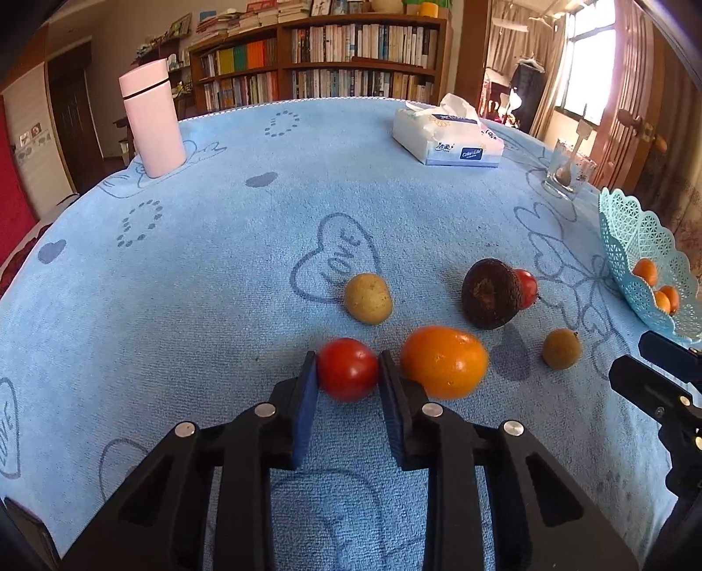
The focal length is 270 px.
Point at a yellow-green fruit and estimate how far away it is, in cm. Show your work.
Pixel: (368, 298)
Edge pixels: (368, 273), (368, 325)
Size in the image = 325 - 273 = 52 px
True size ≈ 2.7 cm
Distance = focal length * true size / size in the image = 270 * 2.7 / 52 = 14.0 cm
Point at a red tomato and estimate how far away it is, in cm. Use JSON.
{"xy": [347, 369], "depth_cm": 10.5}
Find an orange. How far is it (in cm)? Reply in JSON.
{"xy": [444, 361], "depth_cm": 10.1}
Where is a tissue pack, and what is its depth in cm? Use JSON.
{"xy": [447, 138], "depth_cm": 25.3}
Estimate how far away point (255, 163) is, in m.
0.263
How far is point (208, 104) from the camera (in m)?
1.397
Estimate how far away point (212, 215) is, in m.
0.200
